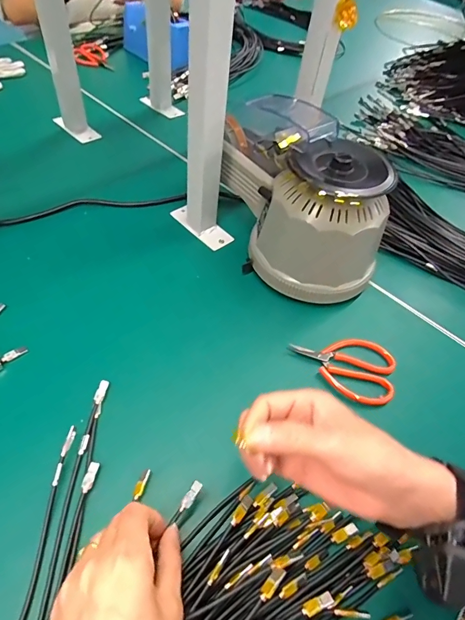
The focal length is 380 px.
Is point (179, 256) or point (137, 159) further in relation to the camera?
point (137, 159)

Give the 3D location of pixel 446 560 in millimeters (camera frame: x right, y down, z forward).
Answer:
(122, 143, 214)

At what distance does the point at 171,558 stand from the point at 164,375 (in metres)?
0.210

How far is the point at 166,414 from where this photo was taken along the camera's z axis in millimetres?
429

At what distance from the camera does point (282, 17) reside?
4.024ft

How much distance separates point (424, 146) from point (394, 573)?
2.395 feet

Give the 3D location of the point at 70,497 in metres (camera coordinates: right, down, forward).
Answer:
(-0.135, 0.156, 0.312)

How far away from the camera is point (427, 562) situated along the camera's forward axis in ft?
0.729

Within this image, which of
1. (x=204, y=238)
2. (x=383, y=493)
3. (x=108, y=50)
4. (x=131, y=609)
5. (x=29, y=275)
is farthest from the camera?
(x=108, y=50)

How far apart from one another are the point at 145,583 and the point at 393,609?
199 mm

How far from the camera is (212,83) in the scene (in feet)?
1.245

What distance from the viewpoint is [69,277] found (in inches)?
18.31

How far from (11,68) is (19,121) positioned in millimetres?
197

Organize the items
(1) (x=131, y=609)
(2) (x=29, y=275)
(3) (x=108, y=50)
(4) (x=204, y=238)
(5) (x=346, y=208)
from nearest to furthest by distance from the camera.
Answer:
1. (1) (x=131, y=609)
2. (5) (x=346, y=208)
3. (2) (x=29, y=275)
4. (4) (x=204, y=238)
5. (3) (x=108, y=50)

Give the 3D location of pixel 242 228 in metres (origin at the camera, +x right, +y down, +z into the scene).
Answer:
(0.014, -0.116, 0.534)

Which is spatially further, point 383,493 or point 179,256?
point 179,256

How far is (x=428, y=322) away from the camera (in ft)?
1.524

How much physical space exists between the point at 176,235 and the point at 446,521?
42.6cm

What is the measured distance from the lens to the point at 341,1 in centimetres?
42.7

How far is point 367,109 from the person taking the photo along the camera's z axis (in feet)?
2.834

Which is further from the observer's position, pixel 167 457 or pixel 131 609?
pixel 167 457

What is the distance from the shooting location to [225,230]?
53.5 centimetres

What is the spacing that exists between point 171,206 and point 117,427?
0.318m
